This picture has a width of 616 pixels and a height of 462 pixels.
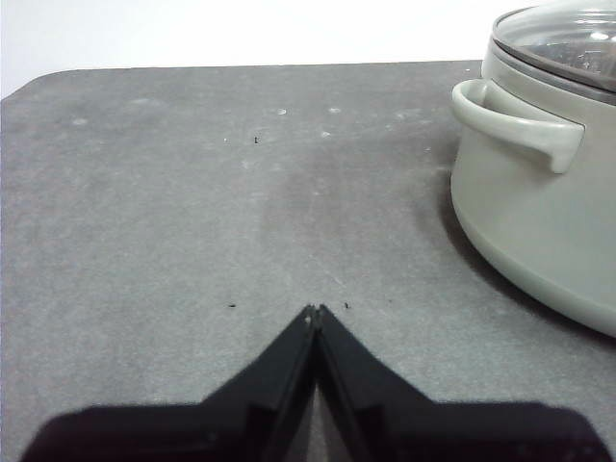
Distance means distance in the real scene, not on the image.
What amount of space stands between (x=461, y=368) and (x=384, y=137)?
11.79 inches

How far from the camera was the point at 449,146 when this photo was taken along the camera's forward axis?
45.6 cm

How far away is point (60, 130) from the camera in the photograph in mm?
494

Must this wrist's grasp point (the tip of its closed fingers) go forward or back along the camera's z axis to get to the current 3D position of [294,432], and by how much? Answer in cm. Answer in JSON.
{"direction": "back", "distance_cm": 4.0}

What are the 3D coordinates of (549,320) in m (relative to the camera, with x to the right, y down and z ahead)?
(0.140, 0.054, 0.263)

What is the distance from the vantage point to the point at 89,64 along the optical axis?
27.30 inches

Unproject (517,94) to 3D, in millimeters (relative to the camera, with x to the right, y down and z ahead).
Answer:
(106, -72, 231)

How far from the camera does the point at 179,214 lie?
35.7cm

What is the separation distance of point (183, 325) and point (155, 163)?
222mm

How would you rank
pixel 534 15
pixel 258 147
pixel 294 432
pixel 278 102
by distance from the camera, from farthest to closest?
pixel 278 102 > pixel 258 147 > pixel 534 15 > pixel 294 432

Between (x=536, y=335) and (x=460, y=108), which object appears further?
(x=536, y=335)

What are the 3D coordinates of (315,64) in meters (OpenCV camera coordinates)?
(0.000, -0.268, 0.704)

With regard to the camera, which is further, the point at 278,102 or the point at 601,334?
the point at 278,102

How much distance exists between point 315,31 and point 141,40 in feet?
0.885

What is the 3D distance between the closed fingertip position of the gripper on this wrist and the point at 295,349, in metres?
0.033

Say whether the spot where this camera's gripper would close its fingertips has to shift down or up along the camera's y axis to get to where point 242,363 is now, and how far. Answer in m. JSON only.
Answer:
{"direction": "down", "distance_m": 0.045}

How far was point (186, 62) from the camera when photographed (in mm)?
702

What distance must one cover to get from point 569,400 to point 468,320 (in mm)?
65

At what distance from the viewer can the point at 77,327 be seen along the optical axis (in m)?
0.260

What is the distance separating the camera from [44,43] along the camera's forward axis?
26.42 inches

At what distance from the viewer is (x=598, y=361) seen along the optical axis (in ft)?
0.784

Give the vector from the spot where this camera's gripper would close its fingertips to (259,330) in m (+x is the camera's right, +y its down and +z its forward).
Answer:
(-0.033, 0.032, 0.125)

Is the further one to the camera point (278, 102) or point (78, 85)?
point (78, 85)

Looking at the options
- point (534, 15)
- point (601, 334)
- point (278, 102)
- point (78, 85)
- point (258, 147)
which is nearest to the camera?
point (601, 334)

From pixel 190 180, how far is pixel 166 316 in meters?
0.169

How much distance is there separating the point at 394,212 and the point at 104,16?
1.873 ft

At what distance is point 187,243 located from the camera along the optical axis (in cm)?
32.4
